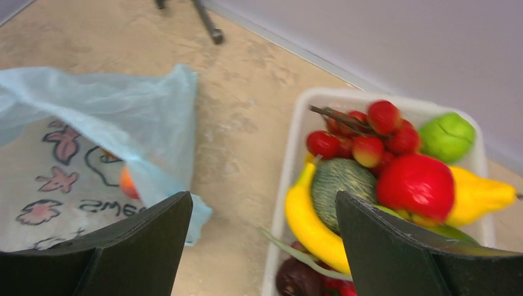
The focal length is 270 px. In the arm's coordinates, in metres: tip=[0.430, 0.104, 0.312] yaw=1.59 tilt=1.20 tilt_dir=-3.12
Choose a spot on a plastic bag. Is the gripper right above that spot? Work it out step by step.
Plastic bag: at (127, 111)
Going straight down, the gripper lands at: (265, 232)
Offset right in the image ≈ -0.151 m
Offset up in the image ≈ 0.122 m
Image right, in the arm's axes = (cos(yaw), sin(yaw)) = (cos(1.59), sin(1.59)) = (-0.019, 1.000)
Image up, in the arm's axes = (-sin(yaw), cos(yaw)) = (-1.000, -0.019)
Move = offset right · image right + offset up · image up = -0.151 · (-0.019, 1.000) + 0.122 · (-1.000, -0.019) = (-0.119, -0.153) m
Goal = tip + move = (0.430, 0.104) + (-0.119, -0.153) = (0.311, -0.049) m
Length of the move = √((-0.119)² + (-0.153)²) = 0.194 m
Lined up (within 0.02 m)? 0.194 ≥ 0.02, so no
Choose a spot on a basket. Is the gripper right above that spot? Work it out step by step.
Basket: at (343, 100)
Going straight down, the gripper lands at: (265, 232)
Offset right in the image ≈ 0.117 m
Offset up in the image ≈ 0.189 m
Image right, in the arm's axes = (cos(yaw), sin(yaw)) = (cos(1.59), sin(1.59)) = (-0.019, 1.000)
Image up, in the arm's axes = (-sin(yaw), cos(yaw)) = (-1.000, -0.019)
Move = offset right · image right + offset up · image up = 0.117 · (-0.019, 1.000) + 0.189 · (-1.000, -0.019) = (-0.191, 0.113) m
Goal = tip + move = (0.430, 0.104) + (-0.191, 0.113) = (0.239, 0.217) m
Length of the move = √((-0.191)² + 0.113²) = 0.222 m
Lined up (within 0.02 m)? 0.222 ≥ 0.02, so no
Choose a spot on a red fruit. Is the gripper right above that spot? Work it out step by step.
Red fruit: at (383, 114)
Going straight down, the gripper lands at: (265, 232)
Offset right in the image ≈ 0.147 m
Offset up in the image ≈ 0.134 m
Image right, in the arm's axes = (cos(yaw), sin(yaw)) = (cos(1.59), sin(1.59)) = (-0.019, 1.000)
Image up, in the arm's axes = (-sin(yaw), cos(yaw)) = (-1.000, -0.019)
Move = offset right · image right + offset up · image up = 0.147 · (-0.019, 1.000) + 0.134 · (-1.000, -0.019) = (-0.137, 0.144) m
Goal = tip + move = (0.430, 0.104) + (-0.137, 0.144) = (0.293, 0.248) m
Length of the move = √((-0.137)² + 0.144²) = 0.199 m
Lined up (within 0.02 m)? 0.199 ≥ 0.02, so no
